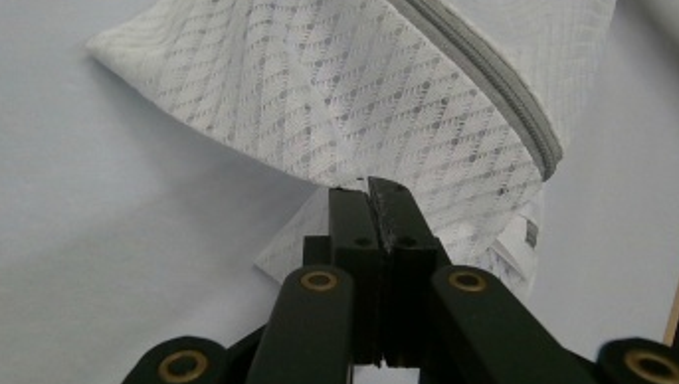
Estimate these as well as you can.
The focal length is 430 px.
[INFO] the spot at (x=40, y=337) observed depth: 96 mm
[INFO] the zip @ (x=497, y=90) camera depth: 120 mm
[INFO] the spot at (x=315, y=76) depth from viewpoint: 130 mm
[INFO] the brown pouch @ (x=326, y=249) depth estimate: not in frame
